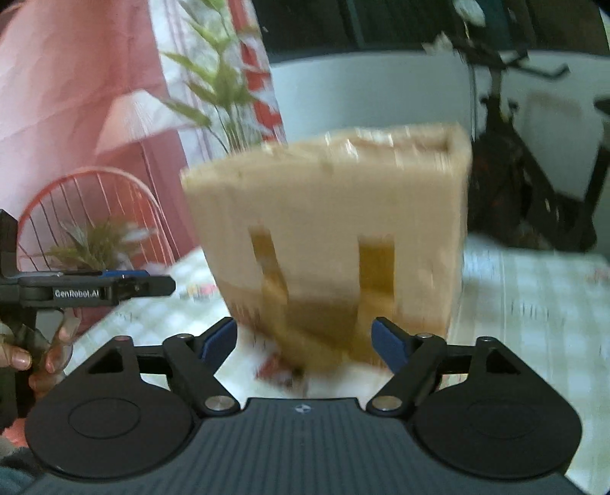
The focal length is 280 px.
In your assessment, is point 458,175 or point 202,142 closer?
point 458,175

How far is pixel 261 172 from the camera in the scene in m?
0.225

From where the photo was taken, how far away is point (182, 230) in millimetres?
690

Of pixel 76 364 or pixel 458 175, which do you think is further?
pixel 76 364

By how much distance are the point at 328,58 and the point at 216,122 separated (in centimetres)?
72.0

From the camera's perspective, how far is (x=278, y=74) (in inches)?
41.02

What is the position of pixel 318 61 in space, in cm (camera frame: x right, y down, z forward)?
(7.8, -85.5, 106.1)

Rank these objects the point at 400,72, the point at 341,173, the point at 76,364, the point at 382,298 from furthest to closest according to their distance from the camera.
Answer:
the point at 400,72
the point at 76,364
the point at 382,298
the point at 341,173

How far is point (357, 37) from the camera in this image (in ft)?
3.696

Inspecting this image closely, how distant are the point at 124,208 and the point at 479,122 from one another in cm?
172.2

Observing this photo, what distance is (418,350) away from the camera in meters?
0.080

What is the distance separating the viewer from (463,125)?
4.289ft

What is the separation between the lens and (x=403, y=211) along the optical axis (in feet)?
0.588

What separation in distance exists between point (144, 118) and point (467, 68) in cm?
164.0

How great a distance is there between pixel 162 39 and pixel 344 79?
86.0cm

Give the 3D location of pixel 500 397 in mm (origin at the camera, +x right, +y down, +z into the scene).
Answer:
(47, 34, 49)

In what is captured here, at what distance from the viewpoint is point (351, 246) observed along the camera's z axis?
215 millimetres

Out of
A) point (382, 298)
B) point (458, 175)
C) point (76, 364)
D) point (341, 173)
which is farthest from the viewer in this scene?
point (76, 364)

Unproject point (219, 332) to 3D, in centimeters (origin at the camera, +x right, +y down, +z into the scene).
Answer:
(-3.2, 3.1, 10.4)

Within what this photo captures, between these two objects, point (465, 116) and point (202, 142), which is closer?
point (202, 142)

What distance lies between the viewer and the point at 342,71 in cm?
110.1

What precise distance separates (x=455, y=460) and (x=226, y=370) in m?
0.344

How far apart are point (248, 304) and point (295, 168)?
0.203 m
